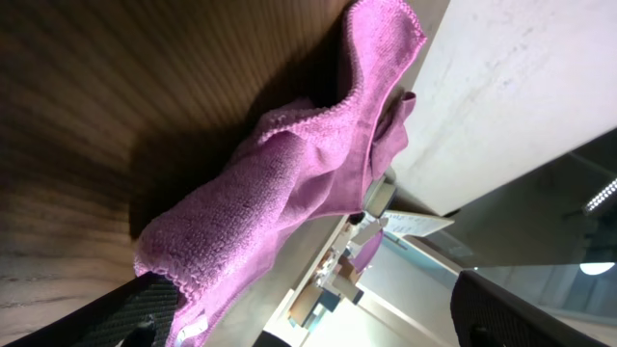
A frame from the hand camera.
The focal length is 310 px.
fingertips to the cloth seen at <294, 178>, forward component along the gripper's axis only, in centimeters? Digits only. 5.7
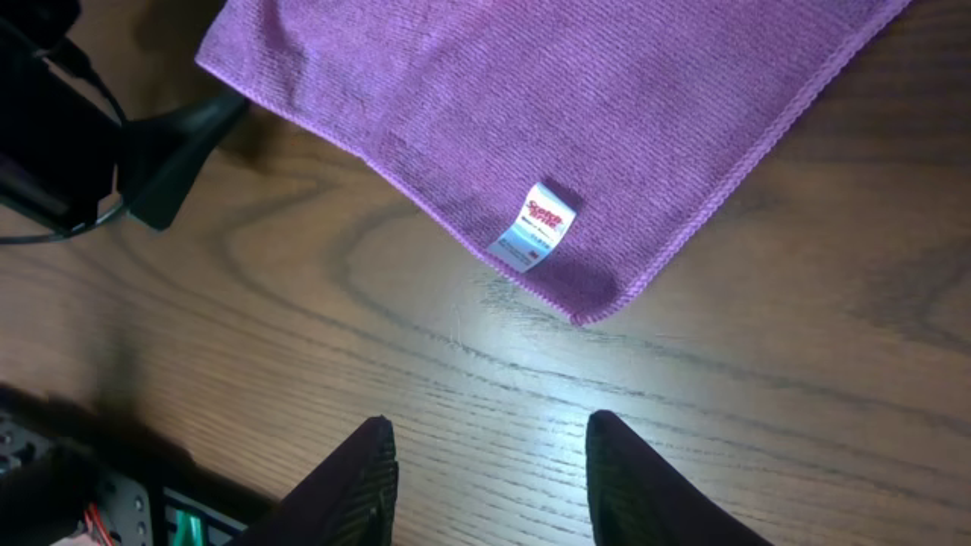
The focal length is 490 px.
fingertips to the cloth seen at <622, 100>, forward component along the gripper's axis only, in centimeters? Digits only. 12.3
